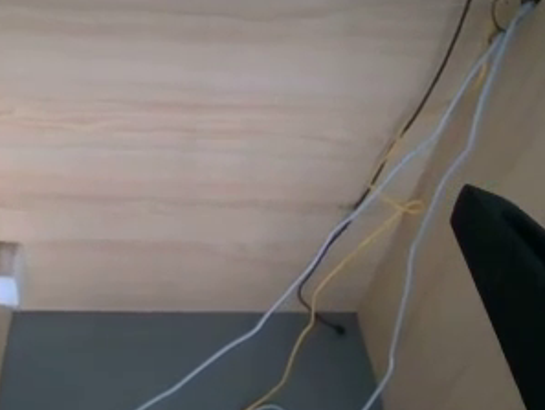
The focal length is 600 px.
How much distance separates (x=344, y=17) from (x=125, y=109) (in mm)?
305

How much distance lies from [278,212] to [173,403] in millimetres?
377

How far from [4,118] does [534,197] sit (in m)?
0.677

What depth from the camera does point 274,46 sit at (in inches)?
31.33

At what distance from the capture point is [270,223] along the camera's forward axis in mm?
1028

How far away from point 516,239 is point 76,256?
37.48 inches

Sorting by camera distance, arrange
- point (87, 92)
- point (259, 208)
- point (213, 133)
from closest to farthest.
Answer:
point (87, 92), point (213, 133), point (259, 208)

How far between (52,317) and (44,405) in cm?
16.8

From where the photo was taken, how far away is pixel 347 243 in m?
1.099

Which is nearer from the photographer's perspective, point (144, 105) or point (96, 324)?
point (144, 105)

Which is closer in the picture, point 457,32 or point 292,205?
point 457,32

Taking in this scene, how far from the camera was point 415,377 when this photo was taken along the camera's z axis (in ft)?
3.359

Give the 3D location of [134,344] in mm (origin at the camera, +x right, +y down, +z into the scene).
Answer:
(-254, 258, 1072)

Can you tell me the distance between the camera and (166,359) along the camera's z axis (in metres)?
1.067

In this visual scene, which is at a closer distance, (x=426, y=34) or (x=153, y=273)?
(x=426, y=34)

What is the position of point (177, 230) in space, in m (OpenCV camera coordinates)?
(-0.162, 0.046, 0.996)

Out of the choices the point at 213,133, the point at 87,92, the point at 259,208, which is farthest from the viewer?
the point at 259,208

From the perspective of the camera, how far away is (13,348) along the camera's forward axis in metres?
1.017

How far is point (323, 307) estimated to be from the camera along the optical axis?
1.215 metres

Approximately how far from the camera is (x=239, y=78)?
0.816 m

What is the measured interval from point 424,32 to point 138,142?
1.340ft

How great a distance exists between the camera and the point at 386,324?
1115 mm

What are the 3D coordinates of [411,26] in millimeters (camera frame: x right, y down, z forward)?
(173, -226, 822)
